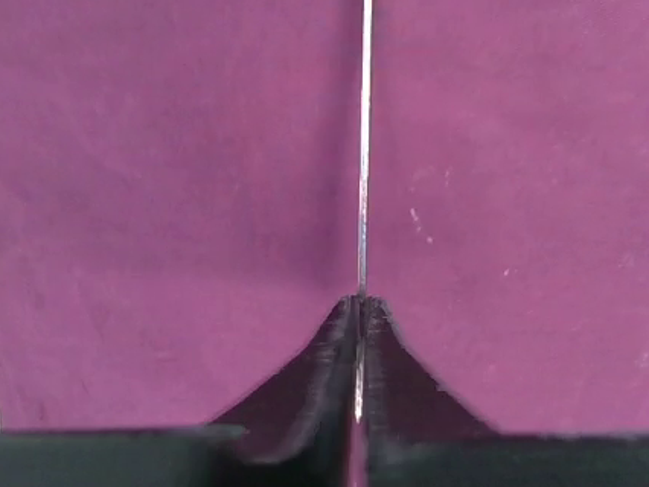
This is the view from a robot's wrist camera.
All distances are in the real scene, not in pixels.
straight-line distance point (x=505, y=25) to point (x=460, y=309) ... 87 mm
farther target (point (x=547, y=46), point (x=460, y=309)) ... point (x=460, y=309)
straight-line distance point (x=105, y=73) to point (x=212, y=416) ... 116 mm
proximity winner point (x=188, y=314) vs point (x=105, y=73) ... point (x=105, y=73)
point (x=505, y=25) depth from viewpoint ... 142 mm
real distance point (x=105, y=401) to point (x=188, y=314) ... 46 mm
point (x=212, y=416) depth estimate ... 208 mm
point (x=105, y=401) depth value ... 205 mm
